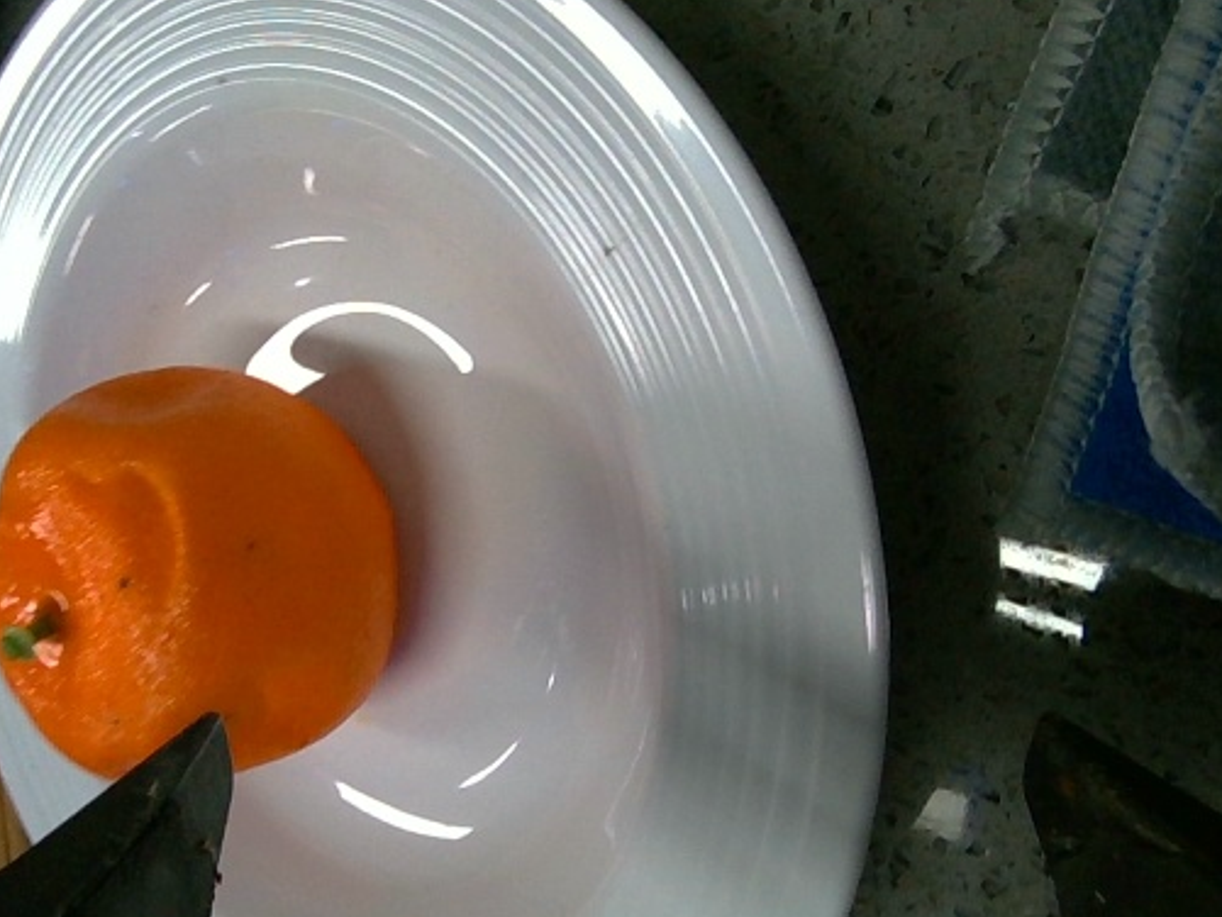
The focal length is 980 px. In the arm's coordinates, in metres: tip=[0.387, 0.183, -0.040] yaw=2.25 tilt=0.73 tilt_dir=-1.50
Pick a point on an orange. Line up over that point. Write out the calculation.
Orange: pixel (189, 559)
Where the gripper would land: (726, 674)
Offset right in the image ≈ -0.074 m
Offset up in the image ≈ 0.010 m
Image right, in the arm's axes = (cos(yaw), sin(yaw)) = (cos(2.25), sin(2.25)) = (-0.628, 0.778)
Image up, in the arm's axes = (-sin(yaw), cos(yaw)) = (-0.778, -0.628)
Move = offset right * image right + offset up * image up = -0.074 * (-0.628, 0.778) + 0.010 * (-0.778, -0.628) = (0.039, -0.064) m
Goal = tip + move = (0.387, 0.183) + (0.039, -0.064) = (0.426, 0.119) m
Distance to move = sqrt(0.039^2 + (-0.064)^2) = 0.075 m
Already lined up (within 0.02 m)? 0.075 >= 0.02, so no
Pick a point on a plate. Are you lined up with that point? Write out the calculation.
Plate: pixel (389, 154)
Where the gripper would land: (726, 674)
Offset right in the image ≈ -0.062 m
Offset up in the image ≈ 0.072 m
Image right, in the arm's axes = (cos(yaw), sin(yaw)) = (cos(2.25), sin(2.25)) = (-0.628, 0.778)
Image up, in the arm's axes = (-sin(yaw), cos(yaw)) = (-0.778, -0.628)
Move = offset right * image right + offset up * image up = -0.062 * (-0.628, 0.778) + 0.072 * (-0.778, -0.628) = (-0.017, -0.093) m
Goal = tip + move = (0.387, 0.183) + (-0.017, -0.093) = (0.370, 0.090) m
Distance to move = sqrt((-0.017)^2 + (-0.093)^2) = 0.095 m
Lined up (within 0.02 m)? 0.095 >= 0.02, so no
